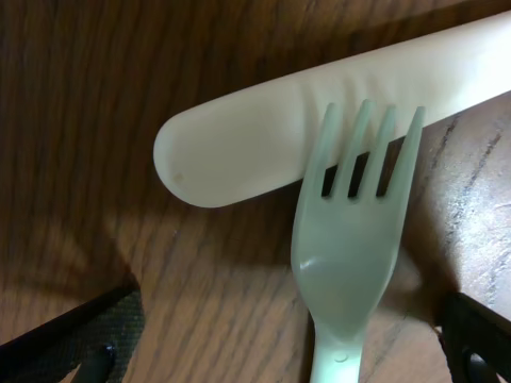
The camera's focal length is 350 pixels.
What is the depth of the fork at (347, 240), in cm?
8.3
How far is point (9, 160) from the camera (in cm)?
7.9
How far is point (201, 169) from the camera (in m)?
0.075
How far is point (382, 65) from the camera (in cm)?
6.6
